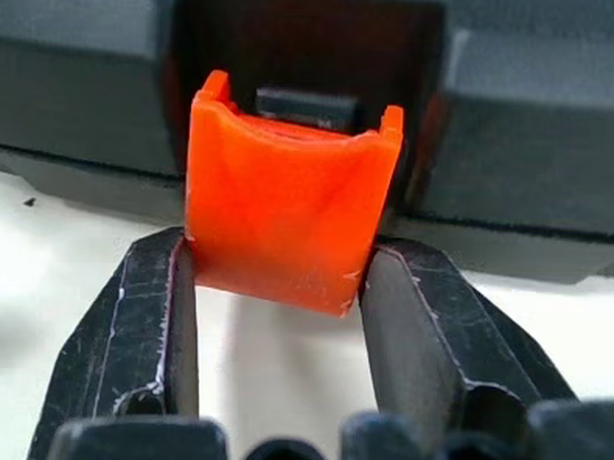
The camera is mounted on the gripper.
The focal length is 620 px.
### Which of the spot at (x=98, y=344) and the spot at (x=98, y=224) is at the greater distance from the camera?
The spot at (x=98, y=224).

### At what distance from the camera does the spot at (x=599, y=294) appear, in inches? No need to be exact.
Approx. 5 in.

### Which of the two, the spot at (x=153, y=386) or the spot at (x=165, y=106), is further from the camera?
The spot at (x=165, y=106).

